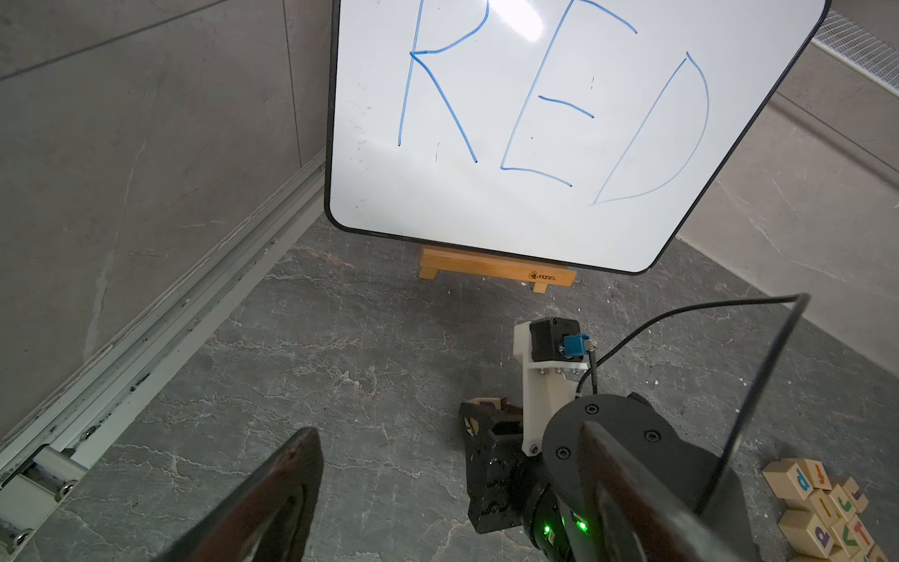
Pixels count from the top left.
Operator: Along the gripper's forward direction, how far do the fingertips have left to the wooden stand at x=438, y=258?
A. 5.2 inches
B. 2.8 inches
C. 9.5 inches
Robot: C
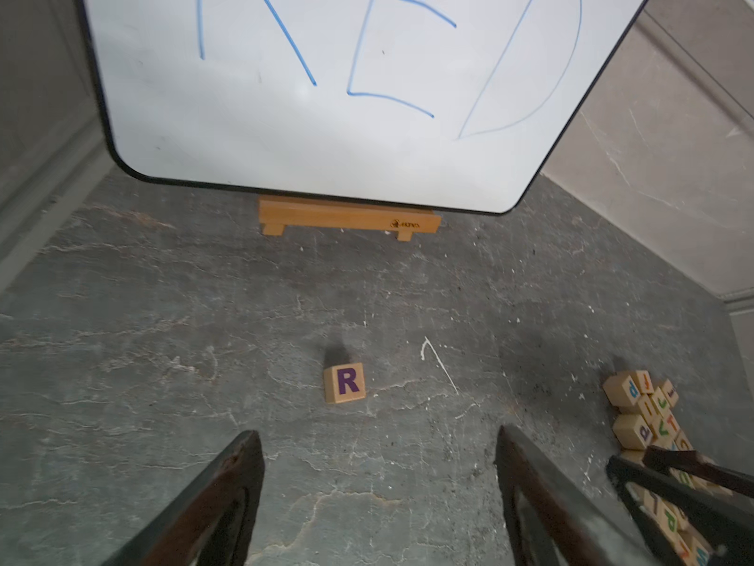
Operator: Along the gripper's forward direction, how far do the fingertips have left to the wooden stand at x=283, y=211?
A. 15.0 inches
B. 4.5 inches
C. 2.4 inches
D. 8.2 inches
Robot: D
